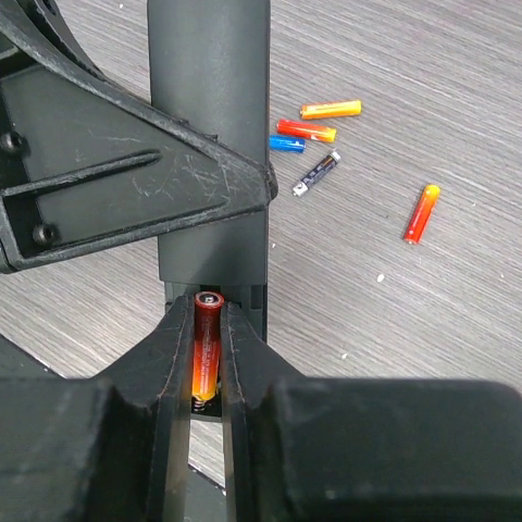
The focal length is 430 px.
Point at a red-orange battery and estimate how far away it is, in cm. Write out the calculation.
Pixel: (207, 301)
Endpoints: (206, 400), (209, 292)
Apparent span = √((209 - 206)² + (400 - 292)²) = 108 px
Real span ≈ 3.5 cm
Depth = focal length × real span / apparent span = 430 × 3.5 / 108 = 13.9 cm
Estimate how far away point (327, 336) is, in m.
0.306
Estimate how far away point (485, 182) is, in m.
0.299
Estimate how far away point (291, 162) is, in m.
0.320
